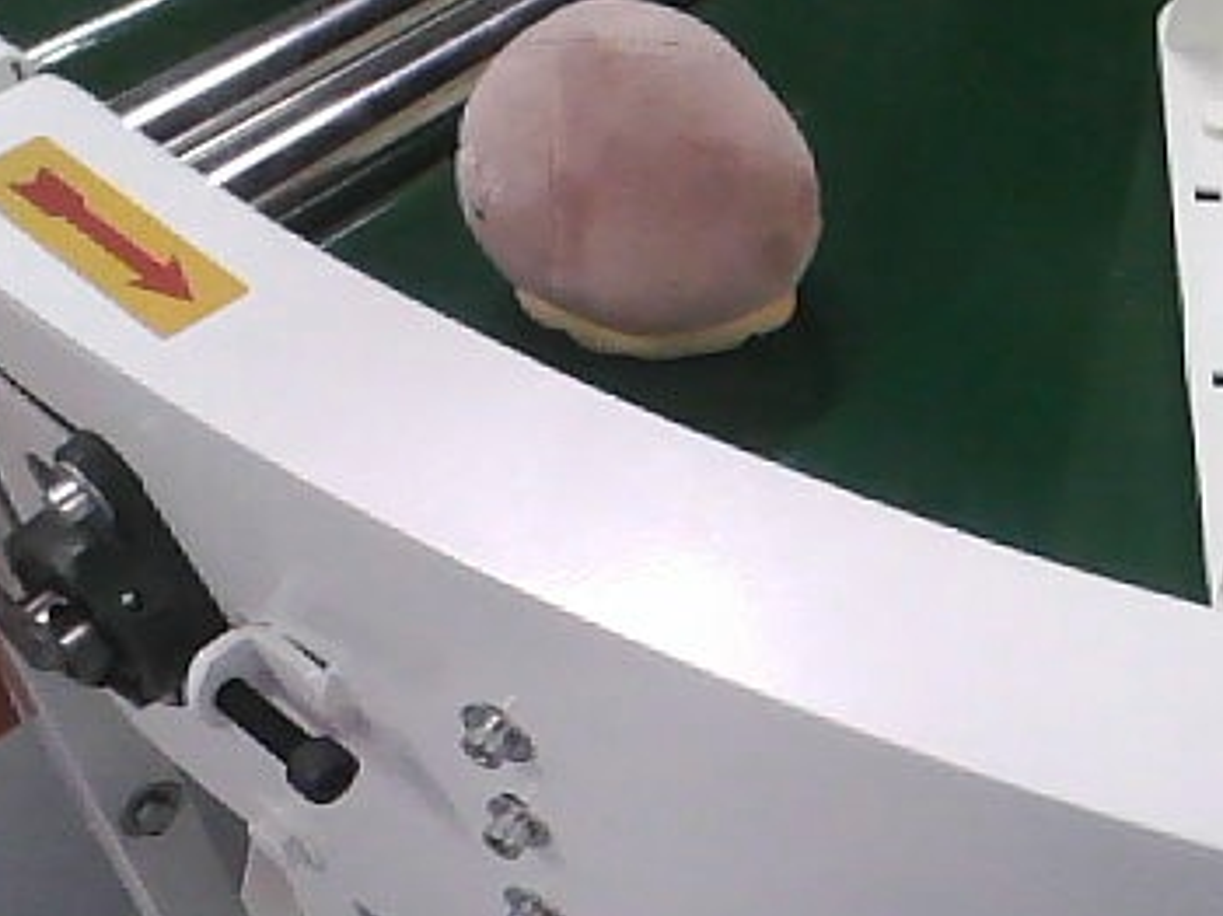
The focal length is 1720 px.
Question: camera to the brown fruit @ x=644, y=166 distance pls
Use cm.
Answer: Somewhere near 41.2 centimetres.

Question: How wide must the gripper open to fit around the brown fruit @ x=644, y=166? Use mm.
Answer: Approximately 81 millimetres.

